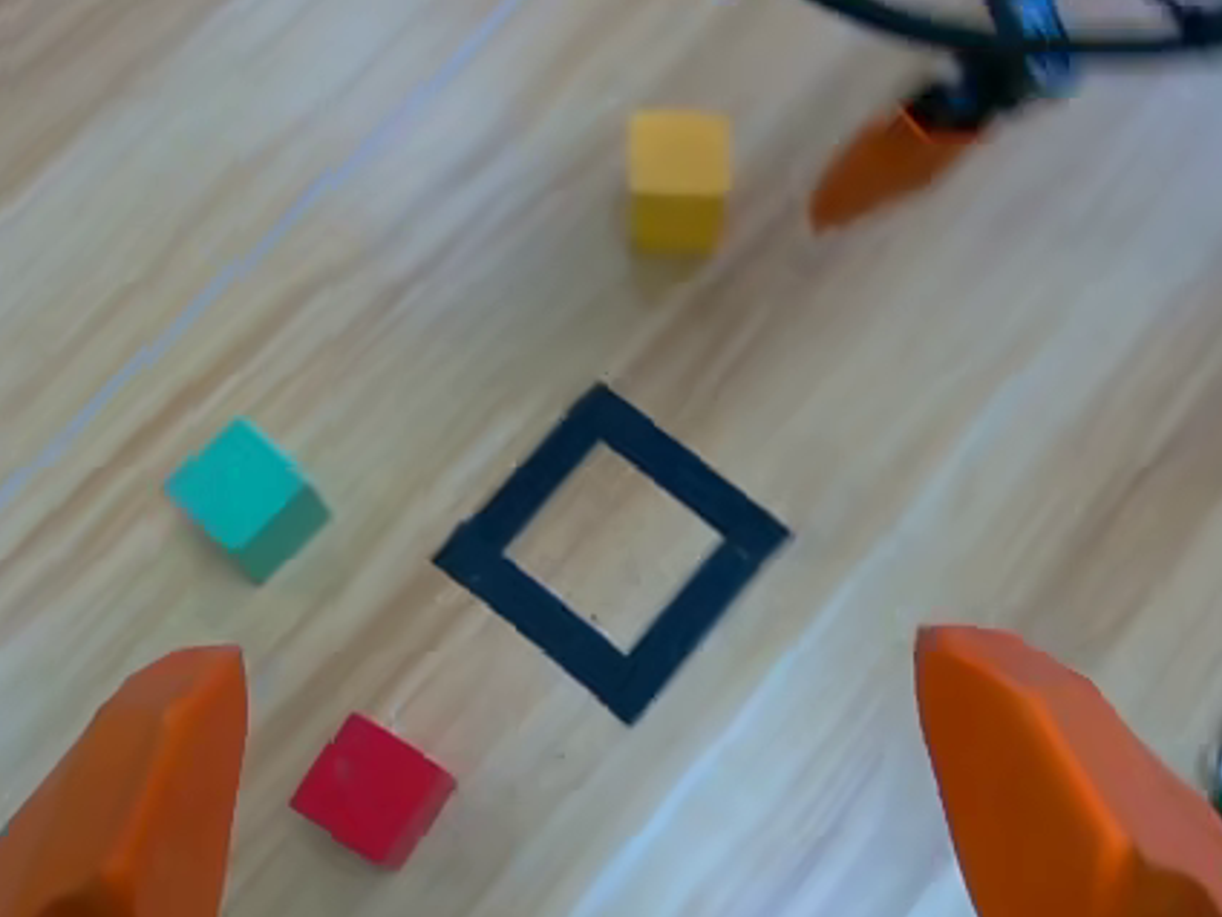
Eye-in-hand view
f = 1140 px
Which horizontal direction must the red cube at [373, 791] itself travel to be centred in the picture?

right

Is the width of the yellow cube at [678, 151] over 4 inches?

no

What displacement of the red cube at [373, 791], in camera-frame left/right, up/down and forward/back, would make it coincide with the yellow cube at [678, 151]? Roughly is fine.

right by 4 inches, up by 10 inches, forward by 2 inches

